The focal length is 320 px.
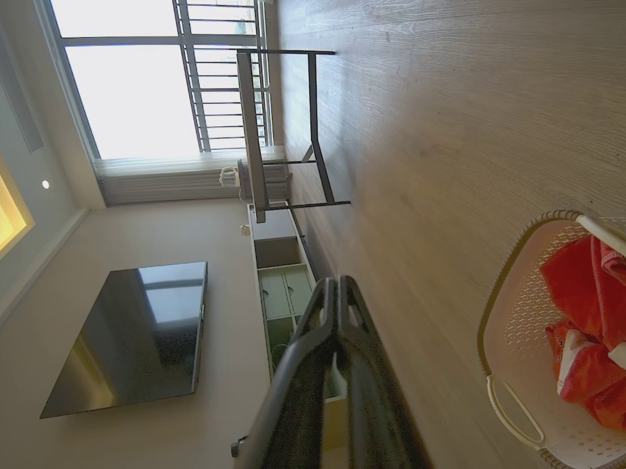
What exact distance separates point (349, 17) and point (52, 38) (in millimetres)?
3025

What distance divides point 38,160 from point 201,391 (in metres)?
2.67

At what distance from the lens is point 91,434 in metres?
1.54

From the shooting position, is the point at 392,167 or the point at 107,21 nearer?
the point at 392,167

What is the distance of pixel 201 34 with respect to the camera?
10.556ft

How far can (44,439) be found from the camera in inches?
59.77

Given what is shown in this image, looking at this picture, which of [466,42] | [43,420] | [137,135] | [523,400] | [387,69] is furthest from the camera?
[137,135]

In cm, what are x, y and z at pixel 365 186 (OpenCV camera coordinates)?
(22.5, -20.5, 136.7)

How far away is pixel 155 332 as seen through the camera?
197.8cm

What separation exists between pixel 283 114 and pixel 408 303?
114.78 inches

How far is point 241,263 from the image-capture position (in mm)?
2706

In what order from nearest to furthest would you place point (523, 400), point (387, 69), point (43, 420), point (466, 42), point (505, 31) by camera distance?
point (523, 400), point (505, 31), point (466, 42), point (387, 69), point (43, 420)

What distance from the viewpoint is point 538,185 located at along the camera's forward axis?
519 millimetres

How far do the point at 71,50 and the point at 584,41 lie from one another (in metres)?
4.01

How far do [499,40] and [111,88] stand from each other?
3755 millimetres

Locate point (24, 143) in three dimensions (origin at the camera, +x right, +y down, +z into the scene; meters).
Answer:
(-2.447, -0.772, 2.797)

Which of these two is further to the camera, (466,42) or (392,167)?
(392,167)

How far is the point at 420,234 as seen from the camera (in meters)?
0.94

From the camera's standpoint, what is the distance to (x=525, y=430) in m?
0.41

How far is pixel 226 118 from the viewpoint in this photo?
143.30 inches

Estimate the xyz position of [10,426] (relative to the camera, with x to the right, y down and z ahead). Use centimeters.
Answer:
(-146.1, 92.9, 156.9)

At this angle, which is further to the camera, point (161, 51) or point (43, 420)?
point (161, 51)

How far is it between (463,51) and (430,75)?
135 millimetres
